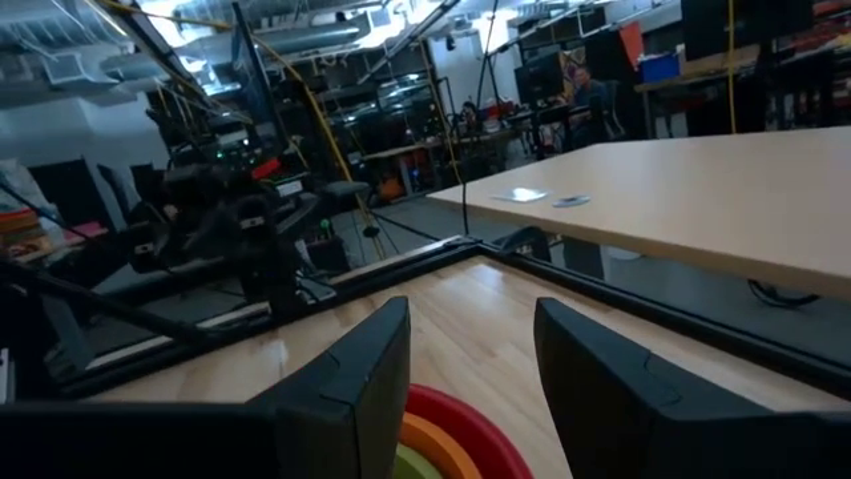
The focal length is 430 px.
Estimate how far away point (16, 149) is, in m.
4.438
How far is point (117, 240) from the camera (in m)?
0.544
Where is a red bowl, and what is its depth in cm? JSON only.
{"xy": [497, 459], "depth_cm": 20.3}
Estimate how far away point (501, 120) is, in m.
5.253
